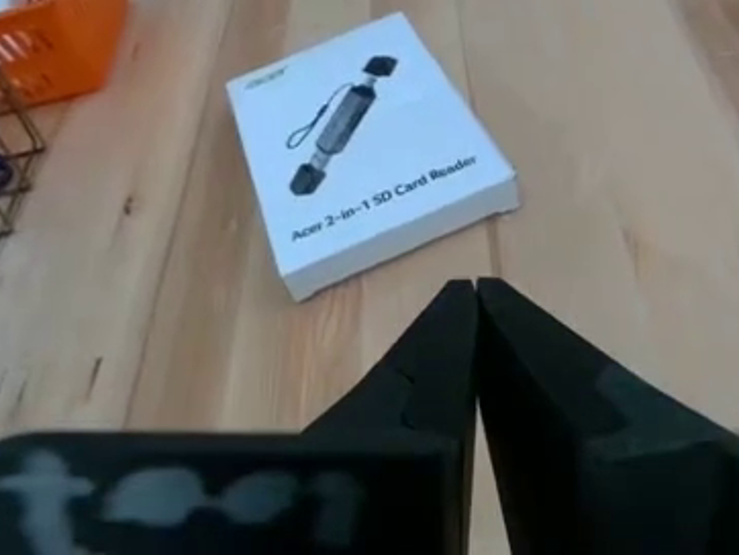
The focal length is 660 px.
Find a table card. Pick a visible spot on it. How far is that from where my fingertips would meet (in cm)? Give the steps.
Where the fingertips would meet: at (480, 310), depth ~ 11.0 cm
Table card: at (370, 145), depth ~ 24.4 cm
Forward = object depth - fingertip depth = 24.4 - 11.0 = 13.4 cm
Right of the fingertips ~ -2.8 cm
Down from the fingertips ~ -3.7 cm
Distance = sqrt(forward**2 + right**2 + down**2) = sqrt(13.4**2 + (-2.8)**2 + (-3.7)**2) = 14.2 cm
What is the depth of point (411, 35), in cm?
28.3
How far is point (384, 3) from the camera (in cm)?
33.1
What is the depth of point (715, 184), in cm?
21.7
